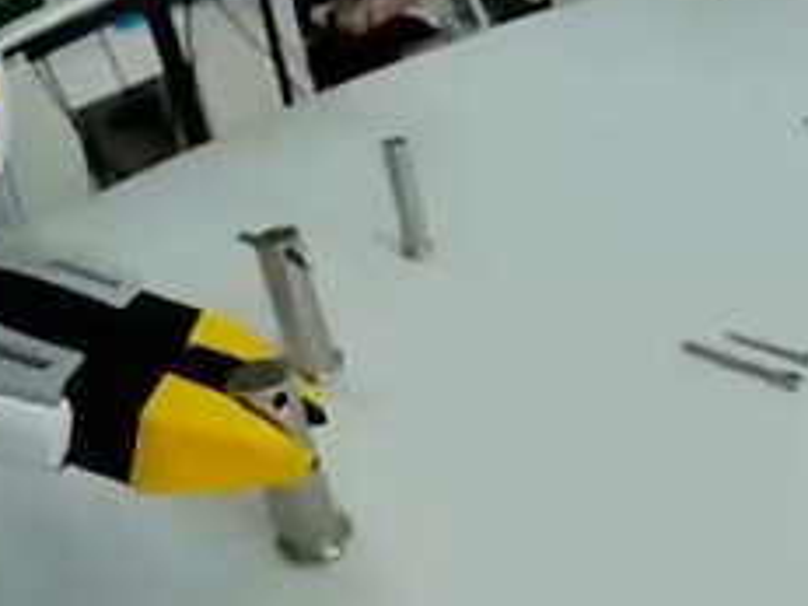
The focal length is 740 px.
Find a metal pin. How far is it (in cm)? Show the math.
Position in the image: (281, 253)
Endpoints: (268, 228), (323, 376)
Size in the image = sqrt((323 - 268)^2 + (376 - 228)^2) = 158 px
True size: about 6.6 cm
Distance from the camera = focal length * true size / size in the image = 740 * 6.6 / 158 = 30.9 cm
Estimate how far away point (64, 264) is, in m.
0.223
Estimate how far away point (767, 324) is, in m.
0.278
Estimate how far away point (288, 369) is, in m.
0.206
